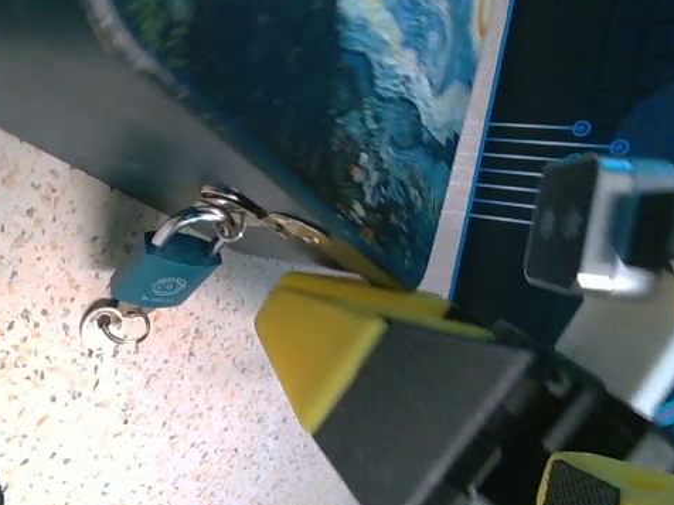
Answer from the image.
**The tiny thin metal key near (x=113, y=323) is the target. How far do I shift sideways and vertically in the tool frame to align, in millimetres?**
left by 49 millimetres; down by 21 millimetres

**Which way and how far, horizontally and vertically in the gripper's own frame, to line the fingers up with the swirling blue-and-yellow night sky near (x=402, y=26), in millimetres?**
right by 33 millimetres; up by 66 millimetres

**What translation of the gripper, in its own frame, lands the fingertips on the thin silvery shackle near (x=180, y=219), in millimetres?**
left by 22 millimetres; up by 22 millimetres; forward by 62 millimetres

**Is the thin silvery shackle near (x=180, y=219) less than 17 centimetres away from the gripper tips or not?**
yes

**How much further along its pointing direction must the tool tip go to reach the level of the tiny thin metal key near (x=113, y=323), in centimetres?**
about 8.3 centimetres

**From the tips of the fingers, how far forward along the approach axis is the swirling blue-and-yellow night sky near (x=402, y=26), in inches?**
about 3.3 inches

